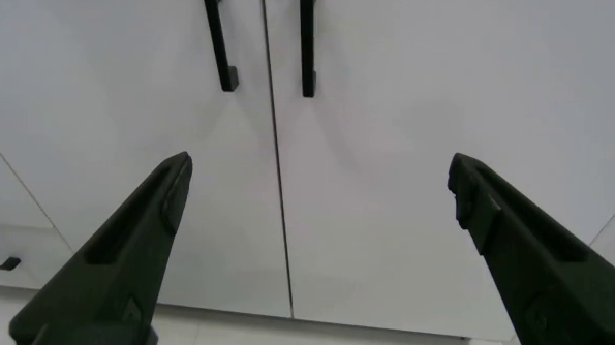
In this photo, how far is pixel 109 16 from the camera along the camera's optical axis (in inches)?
12.08

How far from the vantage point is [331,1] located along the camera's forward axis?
0.282m

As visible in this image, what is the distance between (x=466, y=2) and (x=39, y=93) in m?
0.449

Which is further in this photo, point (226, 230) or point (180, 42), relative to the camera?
point (226, 230)

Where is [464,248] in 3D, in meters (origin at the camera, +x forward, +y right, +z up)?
(0.466, 0.214, -0.104)

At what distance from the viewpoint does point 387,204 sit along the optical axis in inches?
16.84

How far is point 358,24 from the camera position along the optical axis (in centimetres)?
29.3

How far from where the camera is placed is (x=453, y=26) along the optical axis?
11.32 inches

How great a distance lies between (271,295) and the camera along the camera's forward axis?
1.973ft

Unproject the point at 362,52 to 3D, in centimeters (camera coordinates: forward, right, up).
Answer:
(30.7, 4.9, 11.0)

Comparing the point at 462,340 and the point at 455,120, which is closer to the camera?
the point at 455,120

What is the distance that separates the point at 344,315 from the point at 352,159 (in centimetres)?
36.0

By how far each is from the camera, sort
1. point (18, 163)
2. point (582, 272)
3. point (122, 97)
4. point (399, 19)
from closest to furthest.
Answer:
1. point (582, 272)
2. point (399, 19)
3. point (122, 97)
4. point (18, 163)

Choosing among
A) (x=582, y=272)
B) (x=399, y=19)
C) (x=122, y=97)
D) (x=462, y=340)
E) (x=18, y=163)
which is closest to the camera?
(x=582, y=272)

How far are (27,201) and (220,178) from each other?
0.338m

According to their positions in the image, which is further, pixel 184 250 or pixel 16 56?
pixel 184 250

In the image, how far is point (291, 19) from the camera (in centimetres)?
29.5

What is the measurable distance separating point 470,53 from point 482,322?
483 millimetres

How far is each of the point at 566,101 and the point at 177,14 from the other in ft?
1.211

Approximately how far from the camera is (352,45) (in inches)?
12.00

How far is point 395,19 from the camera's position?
28.8cm

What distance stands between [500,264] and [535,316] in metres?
0.018

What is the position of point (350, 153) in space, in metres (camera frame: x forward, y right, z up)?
(0.382, 0.048, 0.021)
